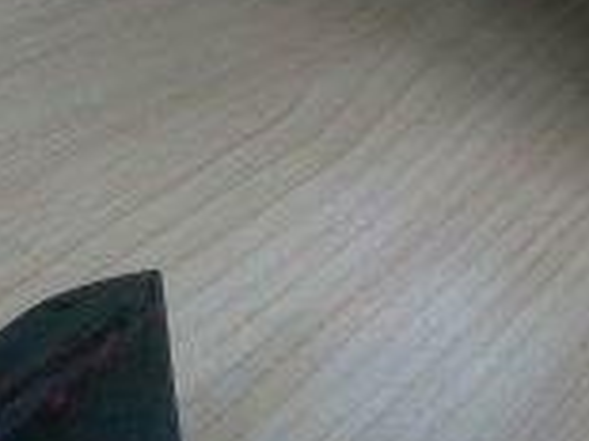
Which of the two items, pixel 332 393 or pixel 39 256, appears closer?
pixel 332 393

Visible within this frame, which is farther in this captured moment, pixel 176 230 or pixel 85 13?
pixel 85 13

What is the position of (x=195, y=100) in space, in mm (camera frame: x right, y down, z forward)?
(-21, -27, 200)

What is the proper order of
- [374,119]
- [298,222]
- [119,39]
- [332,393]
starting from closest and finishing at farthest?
[332,393] < [298,222] < [374,119] < [119,39]

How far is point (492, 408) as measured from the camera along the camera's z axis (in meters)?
0.132

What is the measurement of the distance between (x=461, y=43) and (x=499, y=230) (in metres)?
0.066

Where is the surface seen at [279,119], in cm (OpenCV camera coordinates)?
(-0.2, -2.2, 19.3)

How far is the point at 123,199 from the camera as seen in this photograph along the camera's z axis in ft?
0.585

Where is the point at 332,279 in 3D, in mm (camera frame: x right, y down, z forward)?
(7, 11, 156)

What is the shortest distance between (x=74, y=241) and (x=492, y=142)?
87 millimetres

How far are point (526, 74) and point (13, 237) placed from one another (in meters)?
0.117

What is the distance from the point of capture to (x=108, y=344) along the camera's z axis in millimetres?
77

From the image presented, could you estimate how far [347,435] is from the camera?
132 millimetres

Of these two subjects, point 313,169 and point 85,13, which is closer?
point 313,169

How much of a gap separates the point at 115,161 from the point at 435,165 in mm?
67

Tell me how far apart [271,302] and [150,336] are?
7.2 centimetres

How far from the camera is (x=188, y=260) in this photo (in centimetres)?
16.4

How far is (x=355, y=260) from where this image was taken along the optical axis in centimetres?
15.9

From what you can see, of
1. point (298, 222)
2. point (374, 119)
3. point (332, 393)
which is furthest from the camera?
point (374, 119)

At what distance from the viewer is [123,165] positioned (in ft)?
0.610

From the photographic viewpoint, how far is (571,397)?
0.131 m

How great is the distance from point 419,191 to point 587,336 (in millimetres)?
48

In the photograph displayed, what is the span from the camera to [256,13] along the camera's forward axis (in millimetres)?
225
